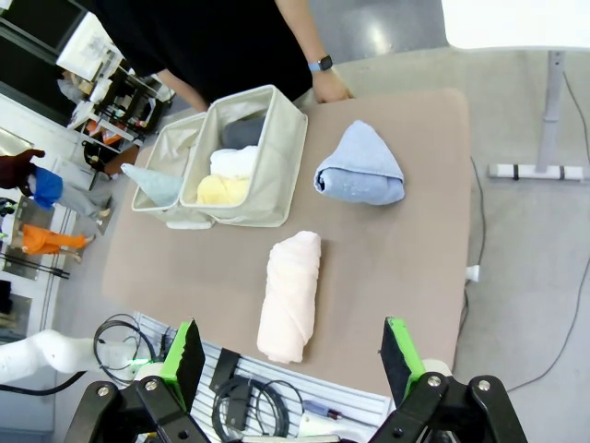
The segment joining the light blue towel at (360,170) and the white towel at (235,161) has a length of 0.33 m.
Relative to the camera, pixel (68,30) sits at a depth of 3.19 m.
For pixel (150,309) versus the yellow towel at (220,189), closer to the camera is the yellow towel at (220,189).
From where the picture was taken, the dark grey towel at (241,134) is about 0.78 m away.
The distance of the pale pink towel at (290,295) from the yellow towel at (220,189) is about 0.31 m.
The pale pink towel at (290,295) has a depth from the camera of 0.58 m.
